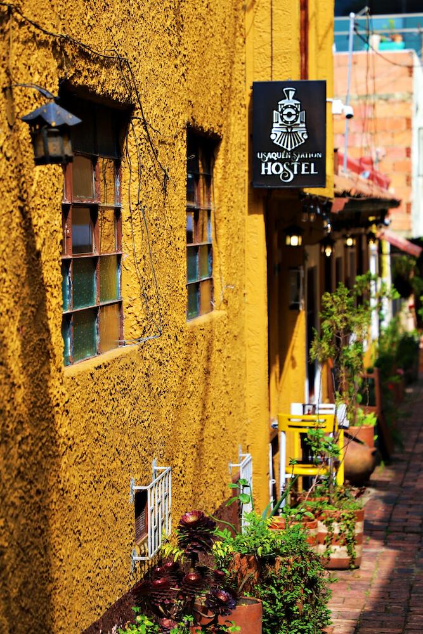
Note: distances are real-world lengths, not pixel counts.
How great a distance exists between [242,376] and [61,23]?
488 centimetres

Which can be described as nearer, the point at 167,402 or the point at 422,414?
the point at 167,402

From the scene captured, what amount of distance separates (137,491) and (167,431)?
0.65 metres

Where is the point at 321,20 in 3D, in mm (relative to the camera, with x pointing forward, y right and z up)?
(11594, 1218, 3290)

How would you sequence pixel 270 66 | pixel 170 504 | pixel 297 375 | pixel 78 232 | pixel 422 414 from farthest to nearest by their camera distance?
pixel 422 414 > pixel 297 375 > pixel 270 66 > pixel 170 504 > pixel 78 232

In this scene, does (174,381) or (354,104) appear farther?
(354,104)

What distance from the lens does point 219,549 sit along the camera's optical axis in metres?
6.41

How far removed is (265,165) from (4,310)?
535cm

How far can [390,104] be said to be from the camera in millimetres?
25766

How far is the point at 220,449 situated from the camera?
8.11 meters

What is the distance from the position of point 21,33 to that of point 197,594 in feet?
10.0

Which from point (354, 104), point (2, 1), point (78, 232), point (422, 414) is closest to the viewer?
point (2, 1)

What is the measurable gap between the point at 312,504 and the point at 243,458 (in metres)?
0.70

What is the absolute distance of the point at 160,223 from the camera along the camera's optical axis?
21.2ft

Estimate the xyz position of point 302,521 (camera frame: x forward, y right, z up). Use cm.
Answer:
(901, 78, -176)

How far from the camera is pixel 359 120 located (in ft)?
83.1

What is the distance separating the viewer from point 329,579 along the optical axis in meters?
7.38

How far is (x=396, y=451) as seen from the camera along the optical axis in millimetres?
15477

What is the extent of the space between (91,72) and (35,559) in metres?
2.34

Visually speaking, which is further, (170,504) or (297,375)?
(297,375)

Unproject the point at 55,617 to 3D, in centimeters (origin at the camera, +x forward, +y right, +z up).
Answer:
(455, -68, -131)

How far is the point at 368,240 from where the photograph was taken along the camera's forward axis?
21.3 meters

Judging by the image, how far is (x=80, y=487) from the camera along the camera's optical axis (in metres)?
4.89
